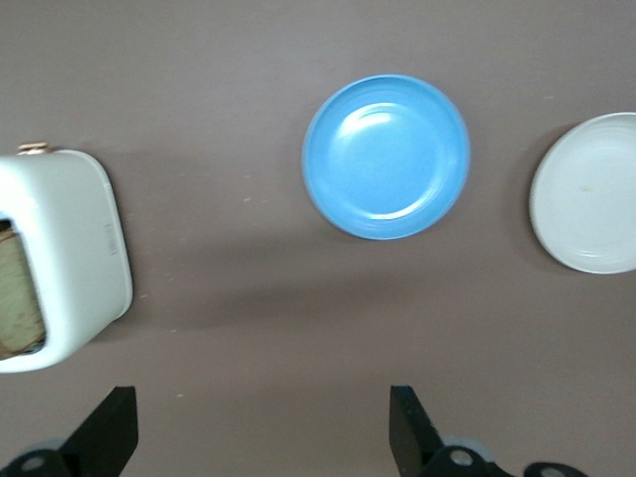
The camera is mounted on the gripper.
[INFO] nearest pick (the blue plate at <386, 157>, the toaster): The toaster
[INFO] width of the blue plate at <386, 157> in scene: 202 mm
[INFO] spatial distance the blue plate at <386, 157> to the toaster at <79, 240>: 370 mm
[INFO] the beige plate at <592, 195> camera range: 537 mm
